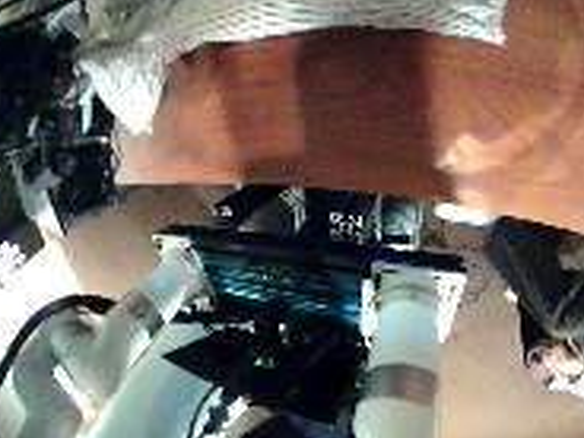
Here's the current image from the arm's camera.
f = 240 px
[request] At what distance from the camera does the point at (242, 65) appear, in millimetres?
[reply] 222 millimetres from the camera.
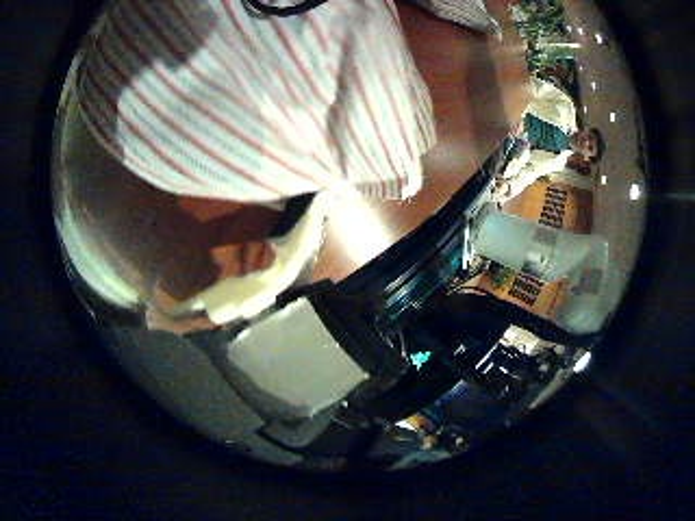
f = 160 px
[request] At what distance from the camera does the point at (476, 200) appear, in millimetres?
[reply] 242 millimetres from the camera.
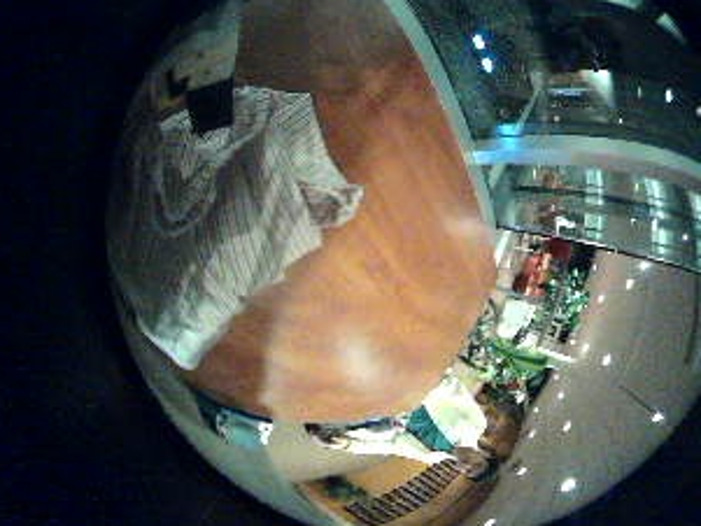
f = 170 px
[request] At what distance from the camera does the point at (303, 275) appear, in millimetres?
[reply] 214 millimetres from the camera.
